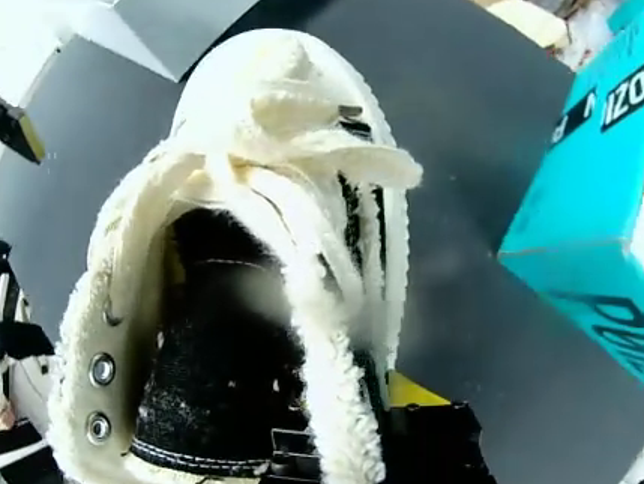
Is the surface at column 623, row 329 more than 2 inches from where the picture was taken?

yes

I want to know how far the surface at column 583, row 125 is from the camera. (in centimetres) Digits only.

18.7

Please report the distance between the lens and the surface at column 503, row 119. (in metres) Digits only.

0.261

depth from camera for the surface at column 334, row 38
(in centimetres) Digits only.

29.0

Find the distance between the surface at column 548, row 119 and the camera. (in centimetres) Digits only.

25.5

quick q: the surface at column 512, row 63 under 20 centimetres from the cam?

no

